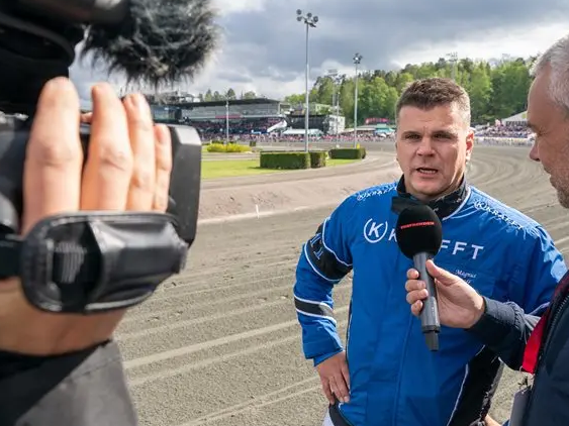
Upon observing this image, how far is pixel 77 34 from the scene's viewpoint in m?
0.98

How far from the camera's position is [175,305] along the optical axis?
23.6ft

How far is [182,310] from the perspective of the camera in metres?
6.97

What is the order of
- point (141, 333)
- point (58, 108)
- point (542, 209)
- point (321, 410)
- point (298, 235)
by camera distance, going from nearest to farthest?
point (58, 108)
point (321, 410)
point (141, 333)
point (298, 235)
point (542, 209)

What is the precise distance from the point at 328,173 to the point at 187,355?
20887mm

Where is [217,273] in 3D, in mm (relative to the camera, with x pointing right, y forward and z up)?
(-1063, 8916, -953)

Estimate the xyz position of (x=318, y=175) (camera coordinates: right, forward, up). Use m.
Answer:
(1.51, 24.60, 1.68)

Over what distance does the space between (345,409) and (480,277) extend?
93cm

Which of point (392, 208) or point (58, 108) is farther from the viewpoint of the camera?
point (392, 208)

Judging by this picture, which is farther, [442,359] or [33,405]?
[442,359]

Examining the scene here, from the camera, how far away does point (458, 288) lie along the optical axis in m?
2.27

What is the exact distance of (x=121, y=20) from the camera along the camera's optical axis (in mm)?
1005

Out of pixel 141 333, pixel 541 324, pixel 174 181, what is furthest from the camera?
pixel 141 333

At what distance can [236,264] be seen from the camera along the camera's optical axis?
31.1ft

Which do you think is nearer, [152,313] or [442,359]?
[442,359]

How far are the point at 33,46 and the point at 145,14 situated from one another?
218mm

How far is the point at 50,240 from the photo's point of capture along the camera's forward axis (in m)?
0.72

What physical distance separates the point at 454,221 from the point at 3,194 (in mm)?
2243

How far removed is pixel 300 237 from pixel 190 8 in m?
10.9

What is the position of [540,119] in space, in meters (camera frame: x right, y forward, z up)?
(0.88, 1.91, 0.32)

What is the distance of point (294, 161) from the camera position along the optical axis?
28042 mm

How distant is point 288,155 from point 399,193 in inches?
995

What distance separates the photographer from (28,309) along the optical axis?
2.56ft
